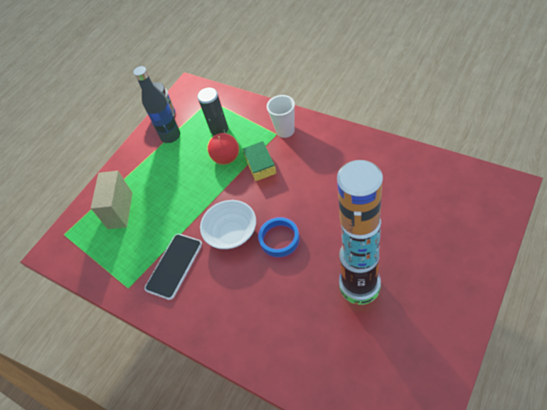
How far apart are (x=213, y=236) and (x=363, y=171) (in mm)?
522

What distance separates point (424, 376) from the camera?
3.028 ft

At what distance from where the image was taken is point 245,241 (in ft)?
3.605

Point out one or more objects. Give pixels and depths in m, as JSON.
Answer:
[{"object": "phone", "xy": [173, 266], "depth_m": 1.123}, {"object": "cup", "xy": [284, 120], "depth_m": 1.240}, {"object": "sponge", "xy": [259, 160], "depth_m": 1.222}, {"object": "bowl", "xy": [227, 224], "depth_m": 1.172}]

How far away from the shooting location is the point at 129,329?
70.10 inches

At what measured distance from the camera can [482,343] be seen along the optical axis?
37.01 inches

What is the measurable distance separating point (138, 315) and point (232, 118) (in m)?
0.592

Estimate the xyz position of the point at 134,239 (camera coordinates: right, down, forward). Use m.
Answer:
(-0.335, 0.083, 1.192)

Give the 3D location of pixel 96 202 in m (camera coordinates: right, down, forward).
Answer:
(-0.413, -0.007, 1.150)

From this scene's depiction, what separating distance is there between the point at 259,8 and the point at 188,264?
2.036 m

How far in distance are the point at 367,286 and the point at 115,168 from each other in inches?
29.88

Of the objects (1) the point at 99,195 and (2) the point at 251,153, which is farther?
(2) the point at 251,153

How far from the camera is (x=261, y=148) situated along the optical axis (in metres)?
1.243

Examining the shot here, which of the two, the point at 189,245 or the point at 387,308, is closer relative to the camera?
the point at 387,308

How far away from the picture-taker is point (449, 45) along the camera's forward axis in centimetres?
235.4

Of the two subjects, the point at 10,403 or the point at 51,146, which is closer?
the point at 10,403

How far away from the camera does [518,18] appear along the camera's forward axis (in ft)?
7.835

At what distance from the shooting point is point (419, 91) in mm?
2218
